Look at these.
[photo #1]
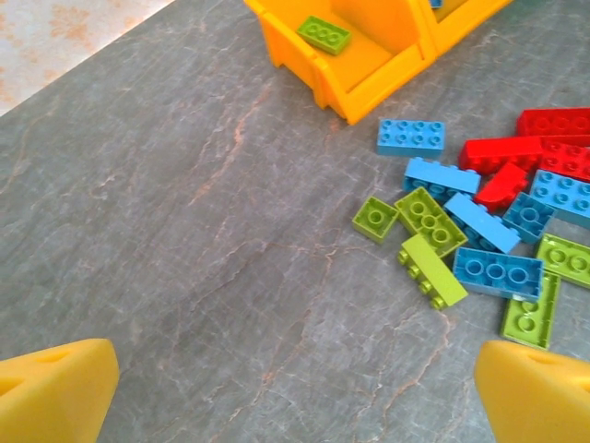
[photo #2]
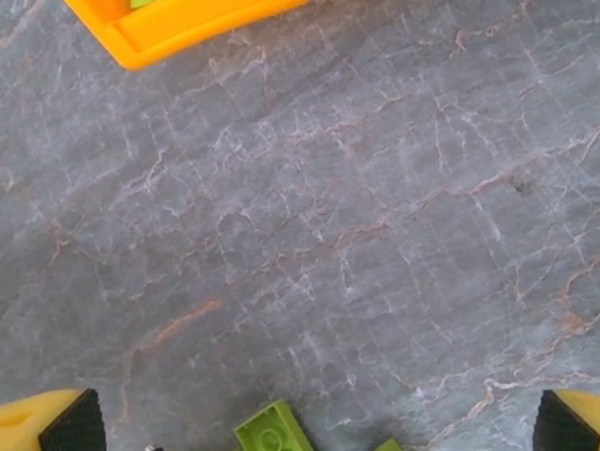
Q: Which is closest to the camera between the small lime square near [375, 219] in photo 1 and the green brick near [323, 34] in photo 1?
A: The small lime square is closest.
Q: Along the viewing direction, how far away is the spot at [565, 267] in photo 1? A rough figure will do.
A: Roughly 12 in.
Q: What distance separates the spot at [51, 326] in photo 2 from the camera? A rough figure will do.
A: I'd estimate 16 in.
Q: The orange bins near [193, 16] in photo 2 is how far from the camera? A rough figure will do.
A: Close to 11 in.
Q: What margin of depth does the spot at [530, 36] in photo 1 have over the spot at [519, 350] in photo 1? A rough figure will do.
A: Roughly 13 in farther from the camera.
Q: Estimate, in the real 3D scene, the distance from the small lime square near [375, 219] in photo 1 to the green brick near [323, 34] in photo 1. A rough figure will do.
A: approx 10 in
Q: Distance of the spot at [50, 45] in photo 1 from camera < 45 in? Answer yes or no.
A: Yes
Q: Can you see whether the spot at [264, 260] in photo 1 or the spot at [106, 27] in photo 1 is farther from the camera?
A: The spot at [106, 27] in photo 1 lies farther out.
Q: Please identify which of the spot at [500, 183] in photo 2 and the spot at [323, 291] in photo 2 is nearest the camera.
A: The spot at [500, 183] in photo 2 sits closer.
